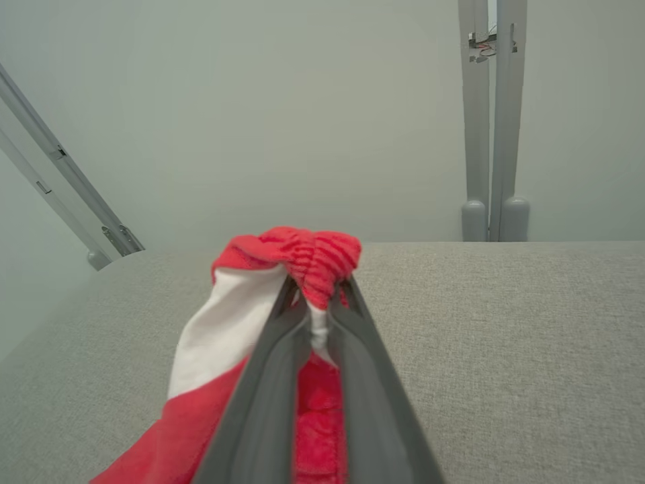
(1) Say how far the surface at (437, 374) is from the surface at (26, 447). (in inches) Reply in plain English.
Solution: The surface at (437, 374) and the surface at (26, 447) sit about 14.6 in from each other.
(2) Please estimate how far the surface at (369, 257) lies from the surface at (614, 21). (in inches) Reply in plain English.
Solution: The real-world distance between the surface at (369, 257) and the surface at (614, 21) is approximately 16.0 in.
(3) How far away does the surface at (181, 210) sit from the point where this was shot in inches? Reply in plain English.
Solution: The surface at (181, 210) has a depth from the camera of 33.5 in.
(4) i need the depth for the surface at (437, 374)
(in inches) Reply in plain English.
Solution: The picture puts the surface at (437, 374) at a depth of 9.3 in.
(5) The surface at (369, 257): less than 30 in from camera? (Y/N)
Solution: Y
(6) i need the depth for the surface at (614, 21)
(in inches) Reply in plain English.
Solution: From the look of it, the surface at (614, 21) is 15.2 in from the camera.
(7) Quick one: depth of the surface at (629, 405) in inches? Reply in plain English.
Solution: The surface at (629, 405) sits 7.5 in from the camera.
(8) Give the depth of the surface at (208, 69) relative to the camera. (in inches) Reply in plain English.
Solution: Measured from the camera, the surface at (208, 69) is 22.8 in away.
